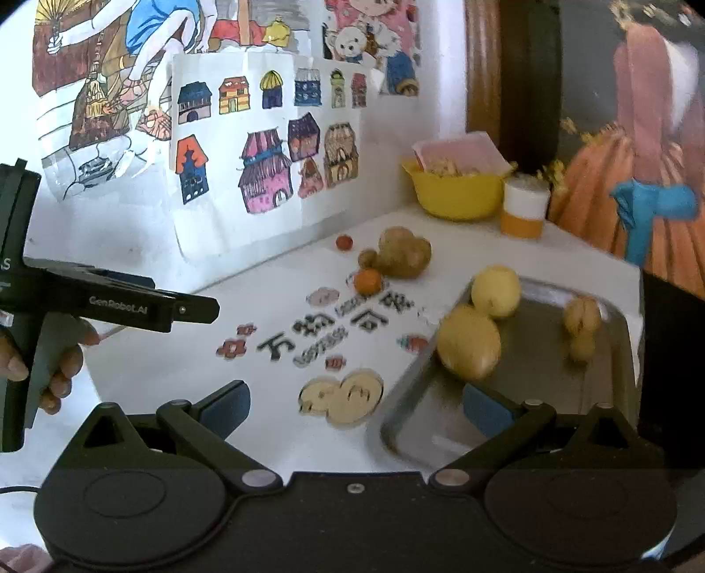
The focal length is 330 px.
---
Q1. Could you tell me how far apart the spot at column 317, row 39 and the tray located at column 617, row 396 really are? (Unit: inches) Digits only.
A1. 22.3

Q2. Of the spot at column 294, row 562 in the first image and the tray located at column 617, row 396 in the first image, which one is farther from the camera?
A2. tray located at column 617, row 396 in the first image

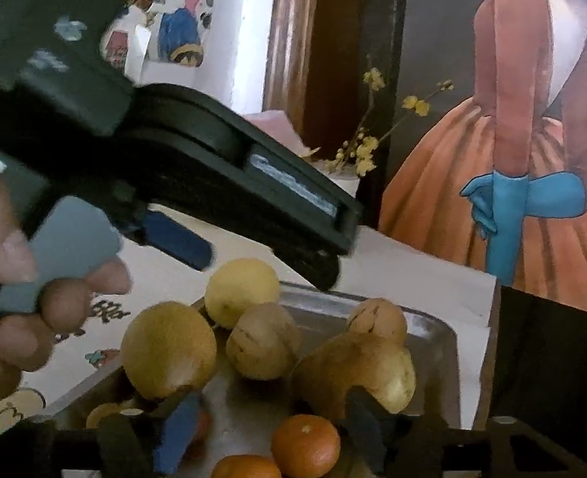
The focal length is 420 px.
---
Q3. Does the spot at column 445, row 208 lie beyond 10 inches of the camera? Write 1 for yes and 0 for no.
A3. 1

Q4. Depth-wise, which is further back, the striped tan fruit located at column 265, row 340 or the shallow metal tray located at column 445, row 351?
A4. shallow metal tray

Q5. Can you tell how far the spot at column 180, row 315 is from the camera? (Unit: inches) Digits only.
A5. 8.9

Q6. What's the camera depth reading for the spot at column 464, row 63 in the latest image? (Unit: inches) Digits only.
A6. 28.3

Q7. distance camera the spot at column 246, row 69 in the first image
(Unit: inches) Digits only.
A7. 12.2

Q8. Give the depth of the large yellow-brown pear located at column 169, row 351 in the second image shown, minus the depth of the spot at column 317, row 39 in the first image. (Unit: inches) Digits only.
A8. -6.1

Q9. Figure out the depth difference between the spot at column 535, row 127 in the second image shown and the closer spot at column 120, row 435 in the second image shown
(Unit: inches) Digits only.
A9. 23.7

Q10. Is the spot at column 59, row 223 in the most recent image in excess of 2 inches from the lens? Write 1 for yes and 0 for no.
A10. 1

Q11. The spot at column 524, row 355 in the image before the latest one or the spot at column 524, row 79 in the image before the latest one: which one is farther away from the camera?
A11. spot at column 524, row 79 in the image before the latest one

